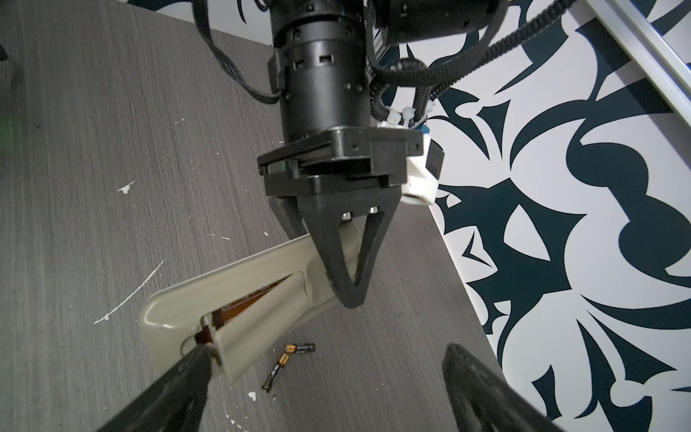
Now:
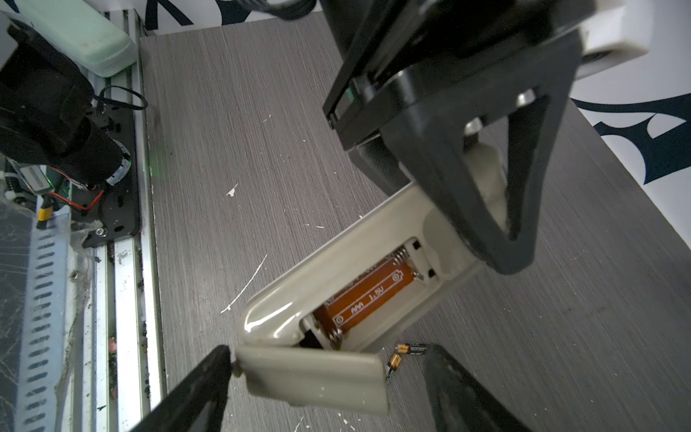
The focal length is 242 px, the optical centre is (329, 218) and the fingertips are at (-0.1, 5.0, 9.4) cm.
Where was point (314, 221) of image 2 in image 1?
[220, 232]
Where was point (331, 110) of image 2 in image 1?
[265, 164]
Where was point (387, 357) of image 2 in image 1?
[277, 356]
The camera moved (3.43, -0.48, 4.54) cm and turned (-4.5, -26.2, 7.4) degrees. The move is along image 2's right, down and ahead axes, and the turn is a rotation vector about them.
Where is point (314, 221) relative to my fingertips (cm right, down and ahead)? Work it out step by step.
Same point in image 1: (220, 232)
Lens distortion: small
Corrected for the turn = (220, 232) rotated by (4.5, 26.2, -7.4) degrees = (338, 218)
Shift in x = 338 − 314 = 24 px
Pixels from centre = 338 − 329 = 9 px
Depth = (focal length × move right − pixels from centre × move ahead) / shift = (242 × 3.43 − 9 × 4.54) / 24 = (830.06 − 40.86) / 24 = 789.2 / 24 = 32.9 cm
Right of the camera = (x − centre x) × depth / focal length = (314 − 329) × 32.9 / 242 = -2.0 cm
Down from the camera = (y − centre y) × depth / focal length = (221 − 218) × 32.9 / 242 = 0.4 cm
From the fingertips = (right, down, depth) − fingertips = (-2.0, 0.4, 32.9) − (-0.1, 5.0, 9.4) = (-1.9, -4.6, 23.5) cm
Would closing now pinch that exact spot? no
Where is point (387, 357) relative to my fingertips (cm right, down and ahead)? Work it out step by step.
Same point in image 1: (277, 356)
Lens distortion: small, but non-square pixels can throw off triangulation
Depth by eye ≈ 27.2 cm
Right of the camera ≈ 6.6 cm
Down from the camera ≈ 14.6 cm
From the fingertips = (right, down, depth) − fingertips = (6.6, 14.6, 27.2) − (-0.1, 5.0, 9.4) = (6.7, 9.6, 17.8) cm
Would closing now pinch that exact spot? no
